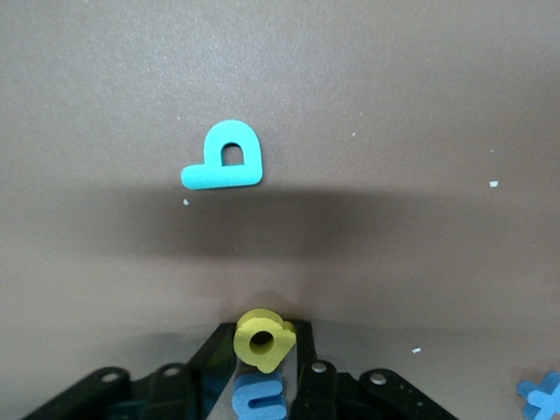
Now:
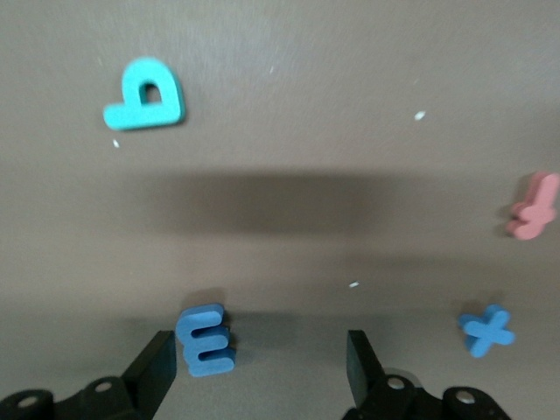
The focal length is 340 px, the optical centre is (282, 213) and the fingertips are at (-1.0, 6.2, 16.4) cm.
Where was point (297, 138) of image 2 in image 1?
[372, 200]
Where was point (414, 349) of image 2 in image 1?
[472, 417]
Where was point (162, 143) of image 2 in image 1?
[235, 202]
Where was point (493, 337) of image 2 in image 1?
[555, 407]
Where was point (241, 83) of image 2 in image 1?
[320, 145]
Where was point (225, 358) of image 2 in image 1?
[276, 405]
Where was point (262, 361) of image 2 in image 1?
out of view
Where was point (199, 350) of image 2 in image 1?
[250, 396]
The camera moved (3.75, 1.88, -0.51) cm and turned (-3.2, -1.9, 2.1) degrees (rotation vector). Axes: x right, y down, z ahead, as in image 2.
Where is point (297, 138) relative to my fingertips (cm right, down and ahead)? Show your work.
Same point in image 1: (372, 200)
Lens distortion: small
Corrected for the turn = (372, 200) rotated by (3.2, 1.9, -2.1) degrees = (384, 177)
Shift in x = 384 − 297 = 87 px
Pixels from centre = 384 − 282 = 102 px
Depth = (focal length × move right − pixels from centre × move ahead) / shift = (340 × 3.75 − 102 × (-0.51)) / 87 = (1275 − (-52.02)) / 87 = 1327.02 / 87 = 15.3 cm
Right of the camera = (x − centre x) × depth / focal length = (297 − 282) × 15.3 / 340 = 0.7 cm
Down from the camera = (y − centre y) × depth / focal length = (138 − 213) × 15.3 / 340 = -3.4 cm
From the fingertips = (right, down, depth) − fingertips = (0.7, -3.4, 15.3) − (-1.0, 6.2, 16.4) = (1.7, -9.6, -1.1) cm
Is that point where the fingertips would close? no
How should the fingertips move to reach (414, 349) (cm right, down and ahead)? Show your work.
Same point in image 1: (472, 417)
Lens distortion: small
Corrected for the turn = (472, 417) rotated by (3.2, 1.9, -2.1) degrees = (488, 388)
Shift in x = 488 − 414 = 74 px
Pixels from centre = 488 − 282 = 206 px
Depth = (focal length × move right − pixels from centre × move ahead) / shift = (340 × 3.75 − 206 × (-0.51)) / 74 = (1275 − (-105.06)) / 74 = 1380.06 / 74 = 18.6 cm
Right of the camera = (x − centre x) × depth / focal length = (414 − 282) × 18.6 / 340 = 7.2 cm
Down from the camera = (y − centre y) × depth / focal length = (349 − 213) × 18.6 / 340 = 7.4 cm
From the fingertips = (right, down, depth) − fingertips = (7.2, 7.4, 18.6) − (-1.0, 6.2, 16.4) = (8.2, 1.2, 2.2) cm
Is that point where the fingertips would close? no
